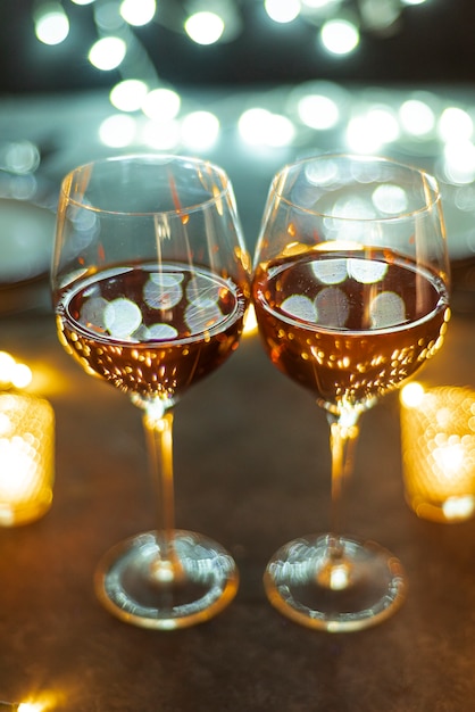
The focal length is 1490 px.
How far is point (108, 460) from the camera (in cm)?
76.2
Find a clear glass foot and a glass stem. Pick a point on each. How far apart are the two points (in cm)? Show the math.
Clear glass foot: pixel (166, 580), depth ≈ 72.0 cm
Glass stem: pixel (161, 489), depth ≈ 72.1 cm
Difference in the image plane ≈ 4.4 cm
Depth difference = 72.1 - 72.0 = 0.1 cm
Total distance = sqrt(difference in the image plane^2 + depth difference^2) = sqrt(4.4^2 + 0.1^2) = 4.4 cm
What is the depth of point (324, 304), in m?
0.657
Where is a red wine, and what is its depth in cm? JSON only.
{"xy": [350, 321], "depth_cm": 64.9}
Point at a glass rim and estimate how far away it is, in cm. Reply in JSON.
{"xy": [147, 159], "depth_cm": 69.2}
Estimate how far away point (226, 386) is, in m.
0.807
